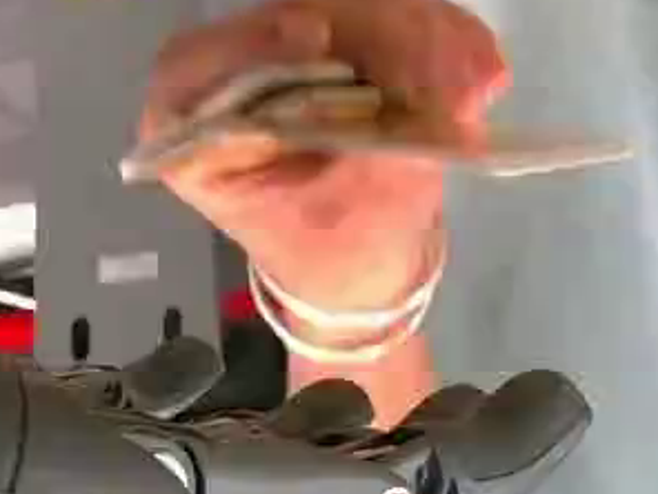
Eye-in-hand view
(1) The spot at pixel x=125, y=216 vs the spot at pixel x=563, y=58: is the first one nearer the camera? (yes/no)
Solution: no
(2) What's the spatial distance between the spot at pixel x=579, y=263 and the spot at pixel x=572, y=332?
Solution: 3.9 cm
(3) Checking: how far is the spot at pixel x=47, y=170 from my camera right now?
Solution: 113.7 cm
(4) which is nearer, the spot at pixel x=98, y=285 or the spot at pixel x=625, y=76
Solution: the spot at pixel x=625, y=76
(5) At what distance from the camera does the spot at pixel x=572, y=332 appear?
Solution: 55.4 cm
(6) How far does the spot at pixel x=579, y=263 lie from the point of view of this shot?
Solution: 55.7 cm
